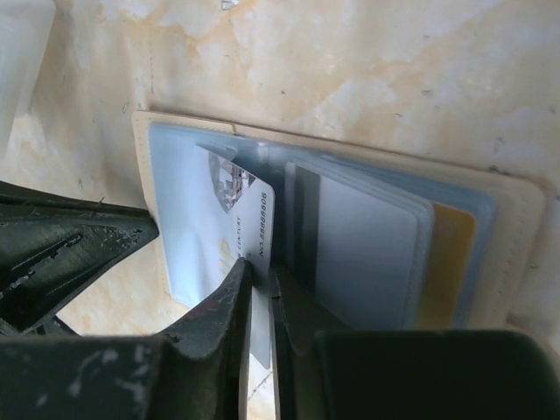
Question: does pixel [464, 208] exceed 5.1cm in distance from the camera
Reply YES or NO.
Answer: YES

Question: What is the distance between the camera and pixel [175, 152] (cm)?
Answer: Pixel [175, 152] sits about 16.2cm away.

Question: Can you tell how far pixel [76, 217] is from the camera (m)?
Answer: About 0.172m.

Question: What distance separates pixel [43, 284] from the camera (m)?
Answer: The depth is 0.180m.

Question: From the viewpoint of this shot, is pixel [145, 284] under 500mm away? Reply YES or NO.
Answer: YES

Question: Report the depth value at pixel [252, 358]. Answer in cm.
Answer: It's roughly 18.9cm from the lens.

